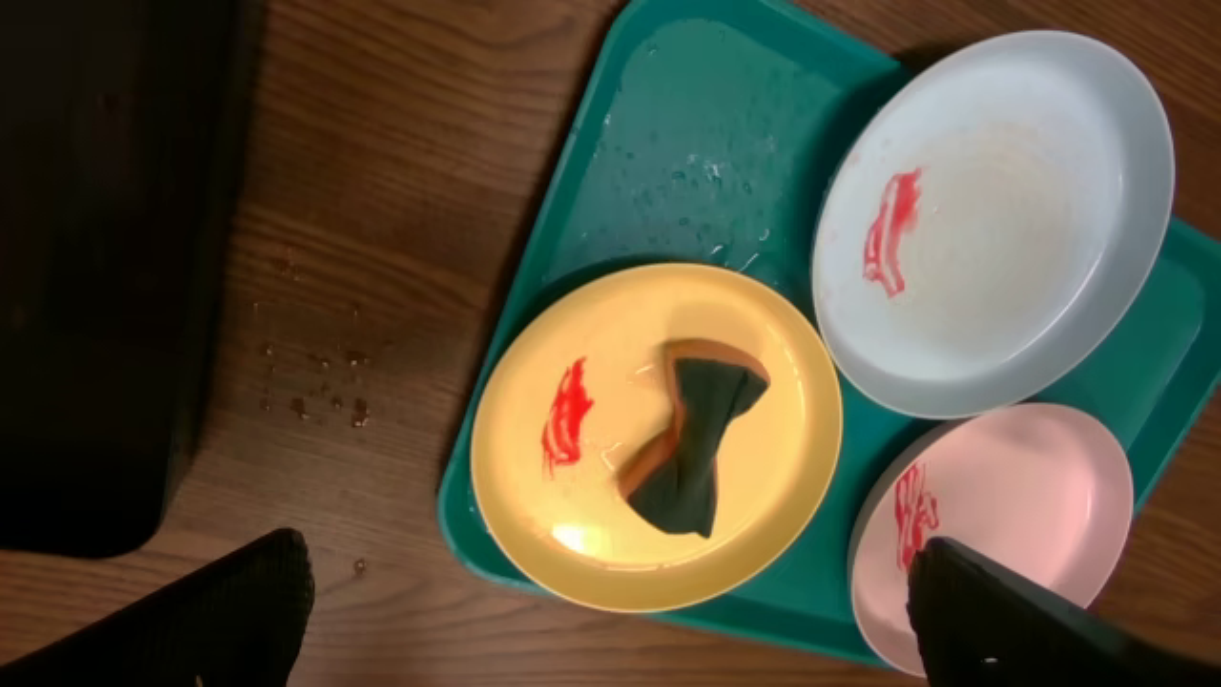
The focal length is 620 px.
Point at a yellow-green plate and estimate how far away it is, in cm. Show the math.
Pixel: (569, 533)
Opposite edges: (474, 438), (840, 438)
Apparent size = 840 - 474 = 366 px
True size ≈ 18.6 cm
Distance = focal length * true size / apparent size = 620 * 18.6 / 366 = 31.5 cm
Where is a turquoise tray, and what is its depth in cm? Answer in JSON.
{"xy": [735, 94], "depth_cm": 28.3}
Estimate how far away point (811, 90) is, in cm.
28.8
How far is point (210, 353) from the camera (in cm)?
27.2
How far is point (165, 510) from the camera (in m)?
0.24
